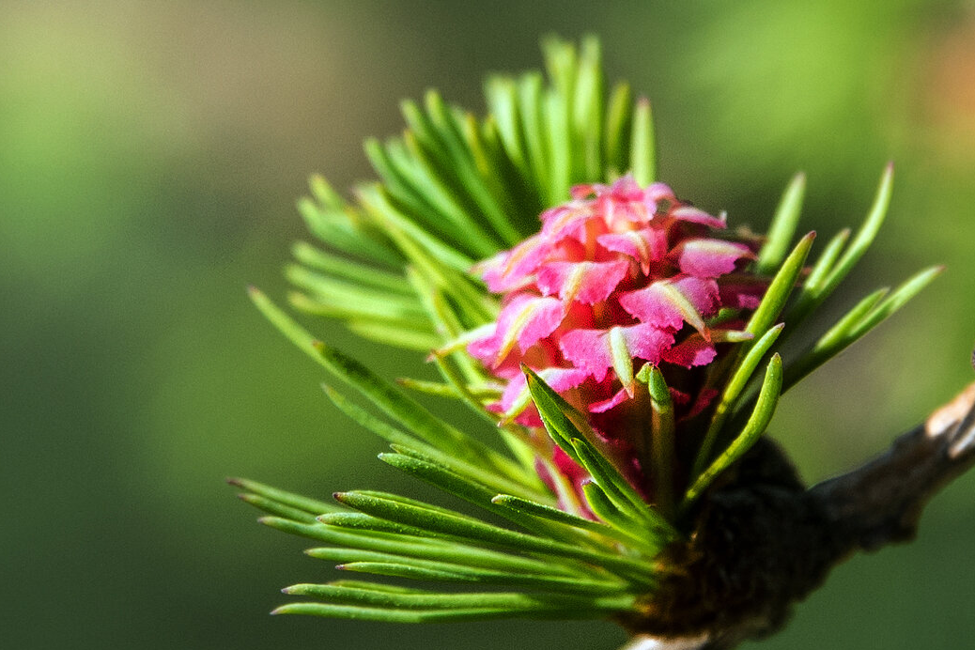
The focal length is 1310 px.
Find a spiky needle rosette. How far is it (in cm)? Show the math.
Location: (548, 354)
Opposite edges: (367, 613), (649, 106)
Size in pixels = sqrt((649 - 367)^2 + (613 - 106)^2) = 580 px
Physical size: about 2.5 cm
Distance from the camera = focal length * physical size / size in pixels = 1310 * 2.5 / 580 = 5.6 cm
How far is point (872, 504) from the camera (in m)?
0.063
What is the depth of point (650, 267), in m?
0.055
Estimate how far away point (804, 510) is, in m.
0.062
